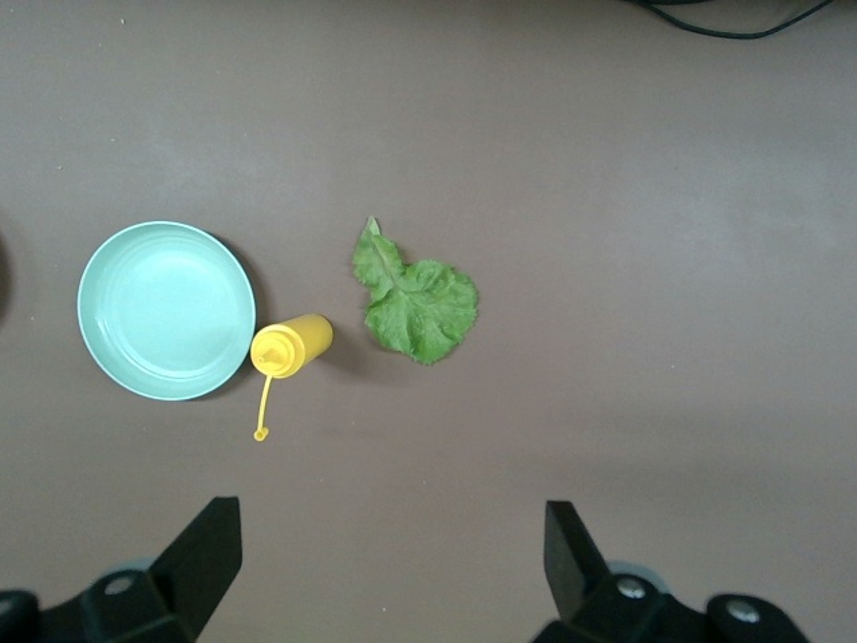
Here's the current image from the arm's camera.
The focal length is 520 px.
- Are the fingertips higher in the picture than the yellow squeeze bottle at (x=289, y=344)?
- no
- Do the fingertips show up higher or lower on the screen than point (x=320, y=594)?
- higher
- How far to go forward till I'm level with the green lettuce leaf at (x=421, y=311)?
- 16.3 inches
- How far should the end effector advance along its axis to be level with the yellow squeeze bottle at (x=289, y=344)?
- 11.0 inches
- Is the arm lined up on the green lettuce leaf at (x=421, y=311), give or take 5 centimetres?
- yes
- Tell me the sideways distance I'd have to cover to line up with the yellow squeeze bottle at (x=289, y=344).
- 4.2 inches left
